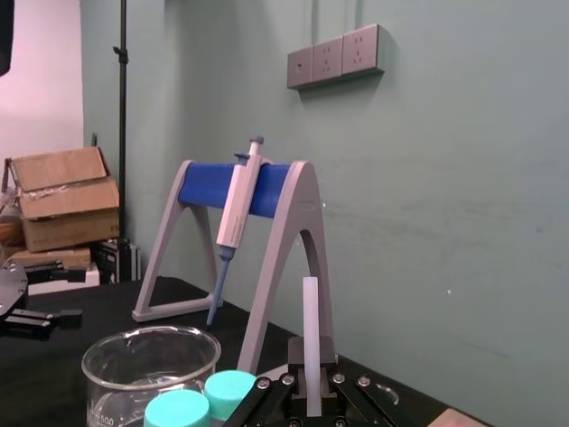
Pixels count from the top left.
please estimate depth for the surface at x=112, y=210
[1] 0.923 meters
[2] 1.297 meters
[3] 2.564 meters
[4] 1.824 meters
4
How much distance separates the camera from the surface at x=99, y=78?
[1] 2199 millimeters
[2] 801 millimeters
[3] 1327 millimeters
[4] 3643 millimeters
1
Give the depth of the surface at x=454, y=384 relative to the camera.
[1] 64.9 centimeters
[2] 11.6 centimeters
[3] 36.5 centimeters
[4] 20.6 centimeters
1
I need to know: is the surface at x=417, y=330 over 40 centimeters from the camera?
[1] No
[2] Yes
2
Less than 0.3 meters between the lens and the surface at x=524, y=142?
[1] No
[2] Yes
1
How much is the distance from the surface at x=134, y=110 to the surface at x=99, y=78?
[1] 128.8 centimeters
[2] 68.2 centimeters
2
